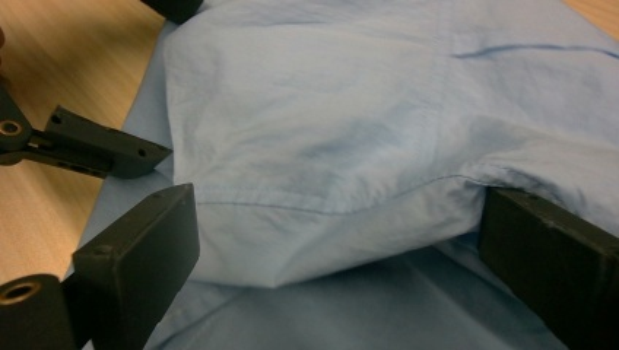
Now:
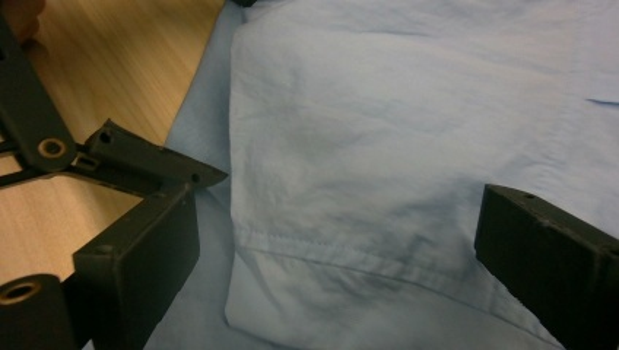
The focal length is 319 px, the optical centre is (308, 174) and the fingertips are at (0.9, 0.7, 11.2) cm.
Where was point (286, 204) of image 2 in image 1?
[216, 161]
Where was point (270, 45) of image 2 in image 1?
[194, 44]
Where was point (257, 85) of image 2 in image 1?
[187, 76]
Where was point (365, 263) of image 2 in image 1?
[288, 200]
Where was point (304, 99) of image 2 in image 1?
[225, 80]
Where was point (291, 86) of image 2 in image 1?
[213, 72]
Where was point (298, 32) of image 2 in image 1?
[216, 31]
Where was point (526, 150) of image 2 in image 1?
[407, 97]
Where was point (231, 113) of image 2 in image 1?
[168, 101]
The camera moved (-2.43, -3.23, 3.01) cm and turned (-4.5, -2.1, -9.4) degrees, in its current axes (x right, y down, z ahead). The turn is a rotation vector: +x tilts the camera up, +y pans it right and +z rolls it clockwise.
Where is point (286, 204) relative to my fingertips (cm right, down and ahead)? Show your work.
Same point in image 1: (216, 161)
Lens distortion: small
Without the rotation = (216, 161) rotated by (4.5, 2.1, 9.4) degrees = (233, 122)
Shift in y = 122 − 204 = -82 px
Pixels from centre = 122 − 174 = -52 px
Depth = (focal length × move down − pixels from centre × move ahead) / shift = (319 × (-3.23) − (-52) × 3.01) / (-82) = (-1030.37 − (-156.52)) / (-82) = -873.85 / (-82) = 10.7 cm
Right of the camera = (x − centre x) × depth / focal length = (286 − 308) × 10.7 / 319 = -0.7 cm
Down from the camera = (y − centre y) × depth / focal length = (204 − 174) × 10.7 / 319 = 1.0 cm
Offset = (right, down, depth) − fingertips = (-0.7, 1.0, 10.7) − (0.9, 0.7, 11.2) = (-1.6, 0.3, -0.5) cm
Is that point where the fingertips would close? yes
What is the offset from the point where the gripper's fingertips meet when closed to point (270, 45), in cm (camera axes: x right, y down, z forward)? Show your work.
Same point in image 1: (194, 44)
Lens distortion: small
Without the rotation = (194, 44) rotated by (4.5, 2.1, 9.4) degrees = (228, -1)
Shift in y = -1 − 45 = -46 px
Pixels from centre = -1 − 174 = -175 px
Depth = (focal length × move down − pixels from centre × move ahead) / shift = (319 × (-3.23) − (-175) × 3.01) / (-46) = (-1030.37 − (-526.75)) / (-46) = -503.62 / (-46) = 10.9 cm
Right of the camera = (x − centre x) × depth / focal length = (270 − 308) × 10.9 / 319 = -1.3 cm
Down from the camera = (y − centre y) × depth / focal length = (45 − 174) × 10.9 / 319 = -4.4 cm
Offset = (right, down, depth) − fingertips = (-1.3, -4.4, 10.9) − (0.9, 0.7, 11.2) = (-2.2, -5.1, -0.3) cm
Is that point where the fingertips would close? no
